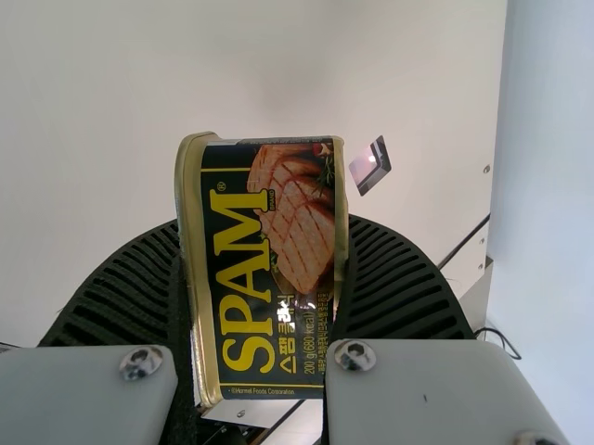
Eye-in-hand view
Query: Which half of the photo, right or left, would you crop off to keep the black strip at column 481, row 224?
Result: left
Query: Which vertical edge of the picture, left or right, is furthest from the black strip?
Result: left
